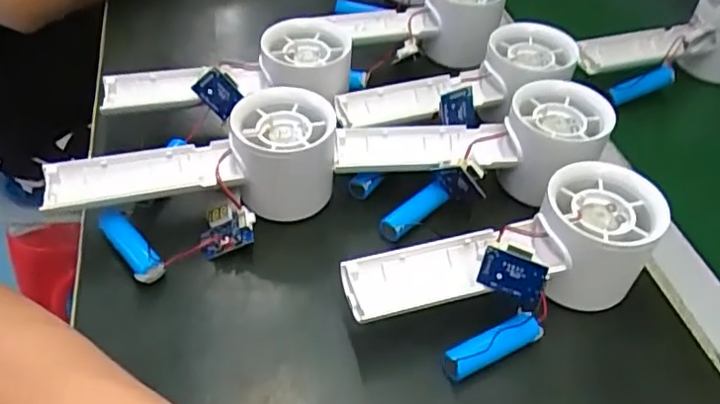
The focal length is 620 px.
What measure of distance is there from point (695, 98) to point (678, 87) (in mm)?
20

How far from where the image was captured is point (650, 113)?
521 millimetres

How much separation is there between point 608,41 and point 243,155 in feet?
1.066

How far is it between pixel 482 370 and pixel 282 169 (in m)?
0.143

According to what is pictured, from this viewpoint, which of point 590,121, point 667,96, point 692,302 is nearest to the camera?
point 692,302

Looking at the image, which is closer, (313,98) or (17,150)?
(313,98)

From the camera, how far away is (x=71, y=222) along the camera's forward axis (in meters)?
0.778

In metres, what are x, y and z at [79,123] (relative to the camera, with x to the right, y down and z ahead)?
(-0.285, -0.079, 0.625)

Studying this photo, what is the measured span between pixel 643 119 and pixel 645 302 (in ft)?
0.815

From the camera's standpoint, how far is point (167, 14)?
1.939ft

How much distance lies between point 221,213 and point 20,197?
54.4 cm

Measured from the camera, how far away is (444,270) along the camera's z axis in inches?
12.57

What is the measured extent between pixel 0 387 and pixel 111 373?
0.037 metres

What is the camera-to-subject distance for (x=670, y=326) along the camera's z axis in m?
0.322

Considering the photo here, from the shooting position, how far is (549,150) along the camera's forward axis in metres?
0.353

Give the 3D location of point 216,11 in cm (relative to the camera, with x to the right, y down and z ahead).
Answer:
(-14.0, -18.5, 60.0)

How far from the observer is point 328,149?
13.05 inches

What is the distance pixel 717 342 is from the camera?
31.7cm

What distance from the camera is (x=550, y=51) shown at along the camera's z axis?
1.368 feet

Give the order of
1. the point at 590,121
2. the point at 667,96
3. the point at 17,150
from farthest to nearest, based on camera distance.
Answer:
1. the point at 17,150
2. the point at 667,96
3. the point at 590,121

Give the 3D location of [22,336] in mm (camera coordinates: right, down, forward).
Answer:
(-133, 53, 241)

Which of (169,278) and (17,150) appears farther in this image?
(17,150)

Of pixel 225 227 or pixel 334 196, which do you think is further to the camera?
pixel 334 196
